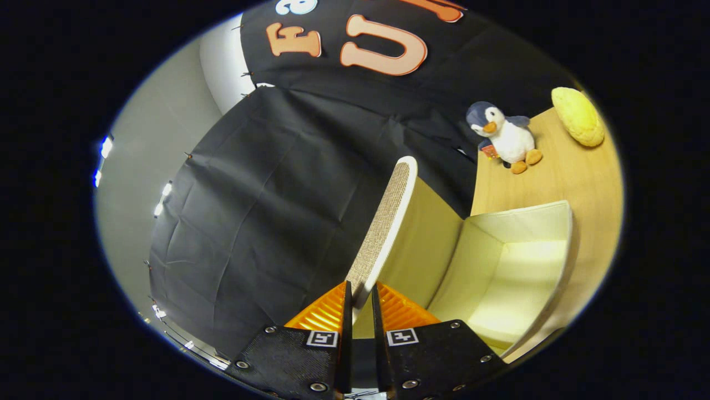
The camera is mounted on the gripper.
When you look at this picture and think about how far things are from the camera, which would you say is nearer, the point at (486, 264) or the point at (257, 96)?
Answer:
The point at (486, 264) is closer.
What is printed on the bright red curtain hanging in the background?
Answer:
The curtain is black, not red; it has large letters on it.
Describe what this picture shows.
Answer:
A gripper with orange-backed fingers is at the edge of an open pale box on a wooden table, with a stuffed toy and a yellow object nearby and a black curtain with large letters behind.
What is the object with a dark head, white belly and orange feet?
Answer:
A plush penguin
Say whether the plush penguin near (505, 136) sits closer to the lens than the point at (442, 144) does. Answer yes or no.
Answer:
yes
